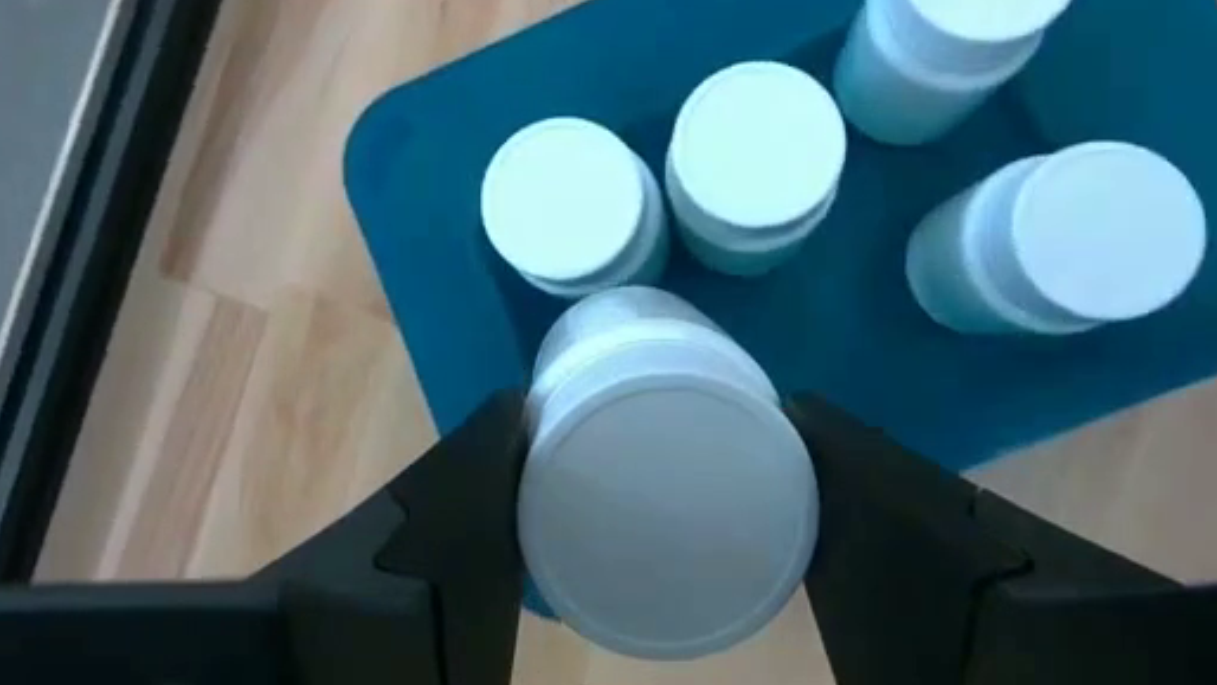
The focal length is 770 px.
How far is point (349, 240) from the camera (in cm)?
25.0
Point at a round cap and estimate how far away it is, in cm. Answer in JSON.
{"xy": [562, 190], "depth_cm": 16.5}
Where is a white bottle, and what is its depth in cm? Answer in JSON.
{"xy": [1057, 252], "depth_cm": 15.0}
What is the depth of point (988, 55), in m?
0.160
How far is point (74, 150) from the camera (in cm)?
25.1
